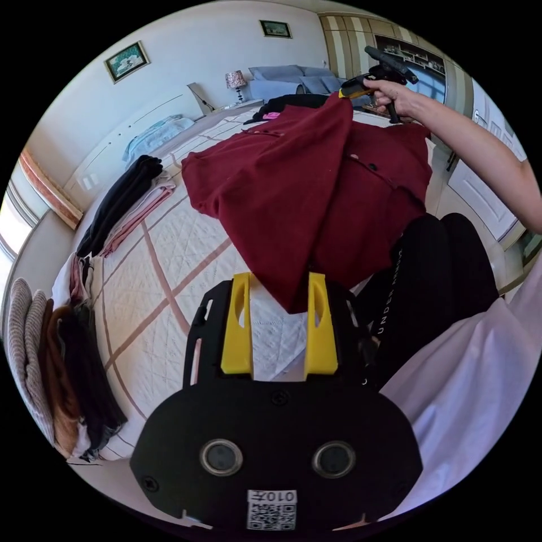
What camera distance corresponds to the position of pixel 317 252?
0.167 metres

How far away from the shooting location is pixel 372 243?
182 mm

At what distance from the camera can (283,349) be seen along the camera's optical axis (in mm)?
151

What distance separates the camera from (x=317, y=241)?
169 millimetres

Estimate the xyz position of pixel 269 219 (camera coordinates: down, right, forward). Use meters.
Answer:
(-0.064, -0.004, 0.174)

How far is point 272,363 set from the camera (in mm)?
147

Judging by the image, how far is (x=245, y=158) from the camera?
266mm

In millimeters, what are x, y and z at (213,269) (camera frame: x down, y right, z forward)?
(-8, -70, 182)

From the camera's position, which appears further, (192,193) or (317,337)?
(192,193)

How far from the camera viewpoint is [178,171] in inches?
14.02

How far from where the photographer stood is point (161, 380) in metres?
0.142

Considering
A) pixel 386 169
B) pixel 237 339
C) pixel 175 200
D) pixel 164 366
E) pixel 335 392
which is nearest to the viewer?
pixel 335 392

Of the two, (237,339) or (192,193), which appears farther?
(192,193)

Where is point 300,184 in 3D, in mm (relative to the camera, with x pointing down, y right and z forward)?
(-121, 36, 187)

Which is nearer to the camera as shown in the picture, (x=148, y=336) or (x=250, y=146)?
(x=148, y=336)

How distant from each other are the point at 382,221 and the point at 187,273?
281 millimetres

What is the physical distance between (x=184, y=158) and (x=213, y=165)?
0.589ft

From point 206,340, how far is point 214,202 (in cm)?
17.8

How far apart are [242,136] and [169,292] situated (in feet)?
1.512

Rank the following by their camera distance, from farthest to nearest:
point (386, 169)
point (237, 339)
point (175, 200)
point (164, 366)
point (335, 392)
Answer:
1. point (175, 200)
2. point (386, 169)
3. point (164, 366)
4. point (237, 339)
5. point (335, 392)

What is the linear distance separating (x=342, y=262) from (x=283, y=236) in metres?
0.074

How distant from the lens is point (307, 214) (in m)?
0.176

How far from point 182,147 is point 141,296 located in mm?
754
